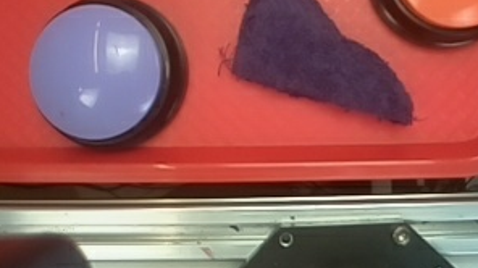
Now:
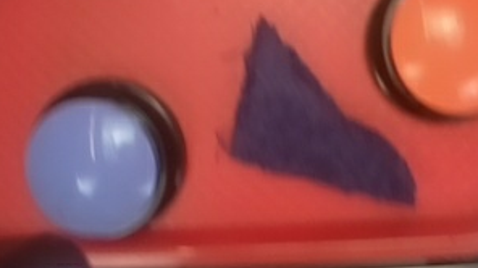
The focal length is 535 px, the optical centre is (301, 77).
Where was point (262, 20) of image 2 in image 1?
out of view
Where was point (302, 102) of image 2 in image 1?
[306, 21]
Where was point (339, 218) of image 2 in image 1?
[338, 141]
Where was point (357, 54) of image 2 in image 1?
out of view
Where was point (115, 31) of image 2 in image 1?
out of view
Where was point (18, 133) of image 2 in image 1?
[23, 49]
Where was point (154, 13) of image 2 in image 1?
out of view
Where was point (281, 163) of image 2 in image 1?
[283, 82]
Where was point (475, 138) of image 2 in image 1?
[469, 66]
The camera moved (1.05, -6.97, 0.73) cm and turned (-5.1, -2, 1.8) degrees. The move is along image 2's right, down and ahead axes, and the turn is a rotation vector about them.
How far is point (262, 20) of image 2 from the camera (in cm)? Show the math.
Match in image 1: out of view, so can't triangulate
Estimated depth ≈ 28.5 cm
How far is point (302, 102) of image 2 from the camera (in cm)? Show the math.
Match in image 1: (306, 21)
Lens distortion: small
Without the rotation = (306, 21) rotated by (5.1, 2, -1.8) degrees = (322, -28)
Disparity in y = -28 − 102 = -130 px
Pixels from centre = -28 − 77 = -105 px
Depth = (focal length × move down − pixels from centre × move ahead) / disparity = (535 × (-6.97) − (-105) × 0.73) / (-130) = (-3728.95 − (-76.65)) / (-130) = -3652.3 / (-130) = 28.1 cm
